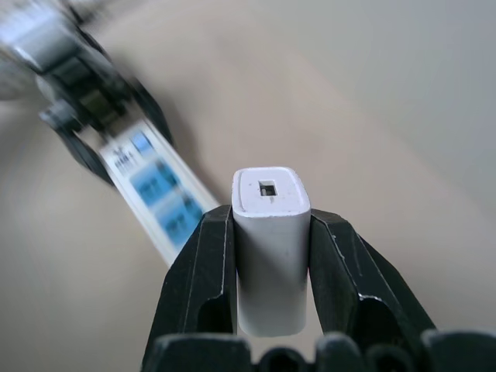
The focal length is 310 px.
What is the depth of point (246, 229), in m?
0.083
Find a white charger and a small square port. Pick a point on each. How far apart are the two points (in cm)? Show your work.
White charger: pixel (271, 239), depth ~ 8.4 cm
Small square port: pixel (268, 188), depth ~ 9.6 cm
Gap across the image ~ 1.4 cm
Depth gap = 9.6 - 8.4 = 1.2 cm
Distance = sqrt(gap across the image**2 + depth gap**2) = sqrt(1.4**2 + 1.2**2) = 1.8 cm
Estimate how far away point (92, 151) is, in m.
0.274
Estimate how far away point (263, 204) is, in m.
0.085
